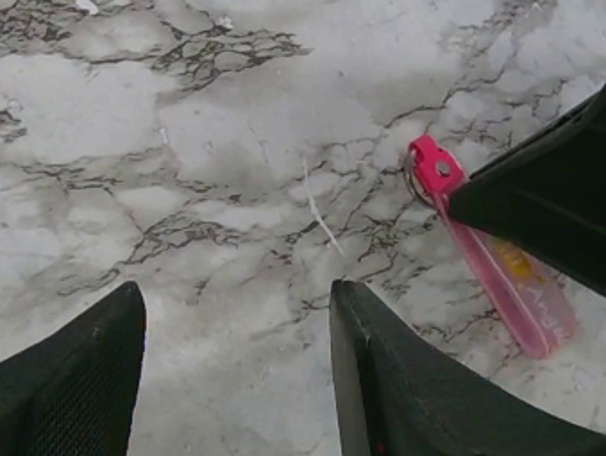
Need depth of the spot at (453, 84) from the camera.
Roughly 32.7 cm.
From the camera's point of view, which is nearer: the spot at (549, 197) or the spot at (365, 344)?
The spot at (365, 344) is closer to the camera.
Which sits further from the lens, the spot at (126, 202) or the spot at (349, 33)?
Probably the spot at (349, 33).
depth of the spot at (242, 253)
Depth: 25.3 cm.
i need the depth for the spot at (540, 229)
Maybe 26.8 cm.
